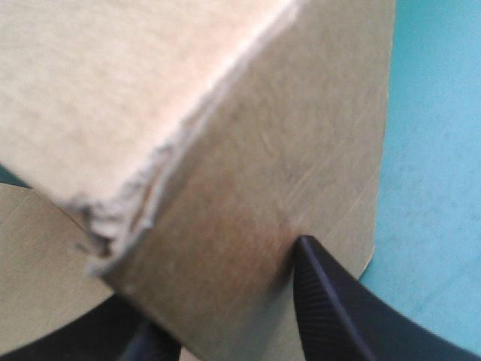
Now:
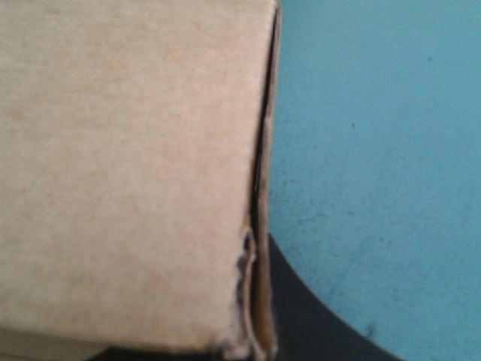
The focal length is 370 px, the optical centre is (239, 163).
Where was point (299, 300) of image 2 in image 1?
on the gripper
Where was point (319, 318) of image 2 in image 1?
on the gripper
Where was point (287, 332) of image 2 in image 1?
on the gripper
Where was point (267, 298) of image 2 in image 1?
on the gripper
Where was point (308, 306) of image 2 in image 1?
on the gripper
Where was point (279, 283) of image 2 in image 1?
on the gripper
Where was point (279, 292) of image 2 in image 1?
on the gripper
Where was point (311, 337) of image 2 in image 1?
on the gripper
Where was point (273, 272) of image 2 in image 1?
on the gripper
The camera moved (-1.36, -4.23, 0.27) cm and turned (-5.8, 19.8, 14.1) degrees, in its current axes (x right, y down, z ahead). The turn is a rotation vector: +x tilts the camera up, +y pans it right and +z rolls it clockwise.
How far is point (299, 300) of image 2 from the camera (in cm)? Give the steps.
Same point in image 1: it moves with the camera, so can't triangulate
Depth ≈ 8.1 cm
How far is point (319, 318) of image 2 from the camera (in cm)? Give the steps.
Same point in image 1: it moves with the camera, so can't triangulate
Depth ≈ 7.4 cm
